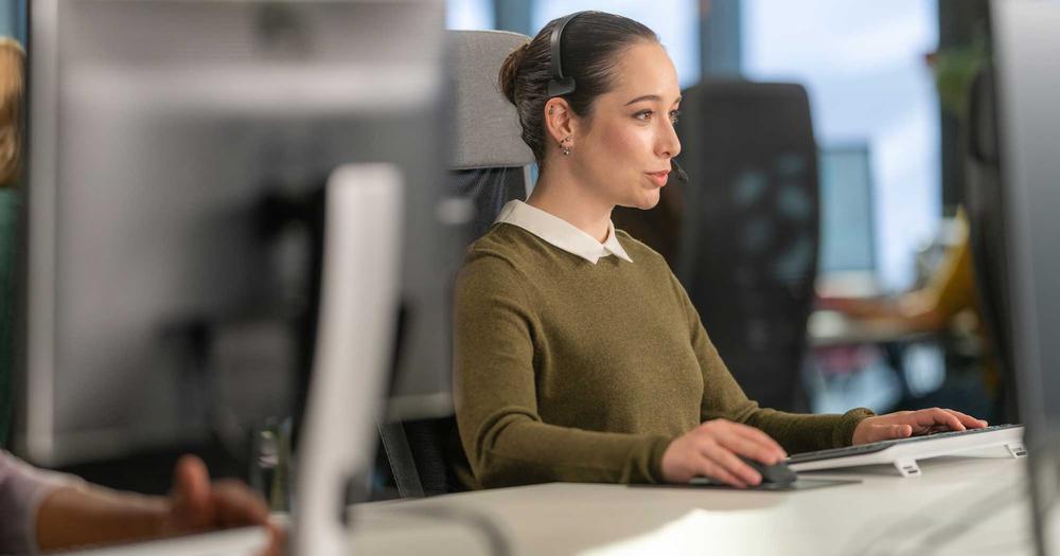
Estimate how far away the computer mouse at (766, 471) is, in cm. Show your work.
Edge pixels: (692, 479), (791, 484)
Physical span ~ 9.3 cm
Span in pixels = sqrt((791 - 692)**2 + (484 - 479)**2) = 99 px
Focal length ~ 2750 px
Distance from the camera = focal length * physical span / span in pixels = 2750 * 9.3 / 99 = 258.3 cm
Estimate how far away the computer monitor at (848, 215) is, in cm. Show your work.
Edge pixels: (847, 143), (848, 272)
Physical span ~ 29.5 cm
Span in pixels = sqrt((848 - 847)**2 + (272 - 143)**2) = 129 px
Distance from the camera = focal length * physical span / span in pixels = 2750 * 29.5 / 129 = 628.9 cm
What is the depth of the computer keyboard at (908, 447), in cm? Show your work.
Edge pixels: (796, 473), (1022, 439)
Physical span ~ 22.0 cm
Span in pixels = sqrt((1022 - 796)**2 + (473 - 439)**2) = 229 px
Distance from the camera = focal length * physical span / span in pixels = 2750 * 22.0 / 229 = 264.2 cm
